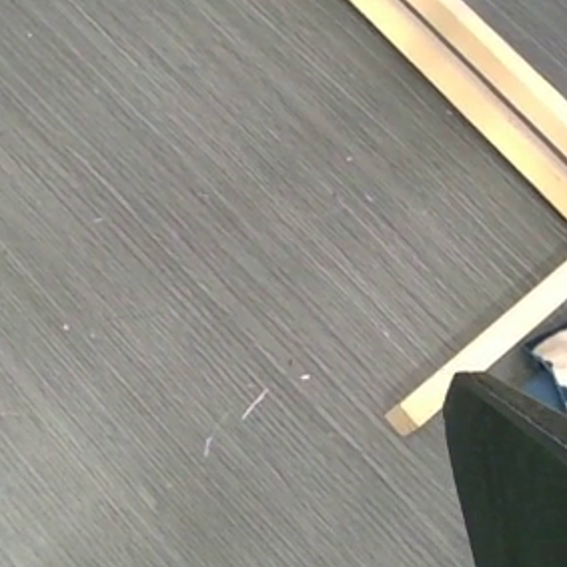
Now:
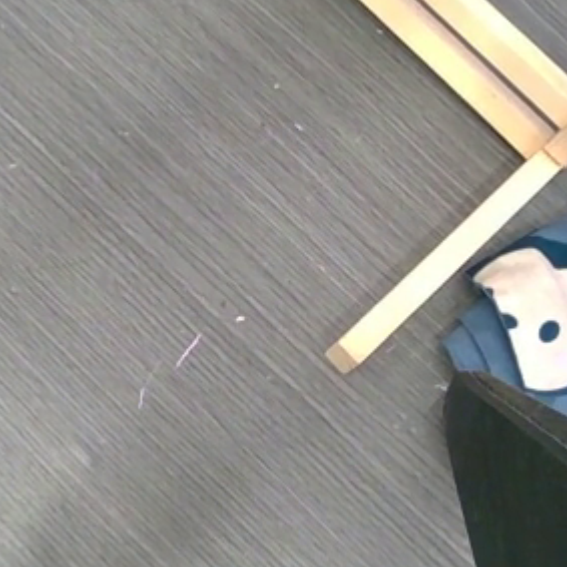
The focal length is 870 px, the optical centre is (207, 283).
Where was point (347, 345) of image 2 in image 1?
[408, 408]
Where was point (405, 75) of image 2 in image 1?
[472, 154]
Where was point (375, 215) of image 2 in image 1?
[439, 285]
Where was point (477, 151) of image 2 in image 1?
[540, 230]
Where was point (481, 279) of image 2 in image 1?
[541, 352]
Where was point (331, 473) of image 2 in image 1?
[387, 532]
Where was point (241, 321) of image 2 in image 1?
[306, 379]
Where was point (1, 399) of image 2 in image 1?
[75, 439]
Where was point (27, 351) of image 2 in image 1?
[102, 395]
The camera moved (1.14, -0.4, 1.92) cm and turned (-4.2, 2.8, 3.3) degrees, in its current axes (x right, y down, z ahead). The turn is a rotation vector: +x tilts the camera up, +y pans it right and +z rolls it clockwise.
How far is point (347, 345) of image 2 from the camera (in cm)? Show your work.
Same point in image 1: (408, 408)
Lens distortion: small
Without the rotation = (408, 408) rotated by (4.2, -2.8, -3.3) degrees = (367, 332)
Parallax in x = 367 - 347 = 20 px
Pixels from centre = 367 - 207 = 160 px
Depth = (focal length * move right - pixels from centre * move ahead) / parallax = (870 * 1.14 - 160 * 1.92) / 20 = (991.8 - 307.2) / 20 = 684.6 / 20 = 34.2 cm
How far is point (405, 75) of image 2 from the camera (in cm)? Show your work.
Same point in image 1: (472, 154)
Lens distortion: small
Without the rotation = (472, 154) rotated by (4.2, -2.8, -3.3) degrees = (420, 76)
Parallax in x = 420 - 405 = 15 px
Pixels from centre = 420 - 207 = 213 px
Depth = (focal length * move right - pixels from centre * move ahead) / parallax = (870 * 1.14 - 213 * 1.92) / 15 = (991.8 - 408.96) / 15 = 582.84 / 15 = 38.9 cm
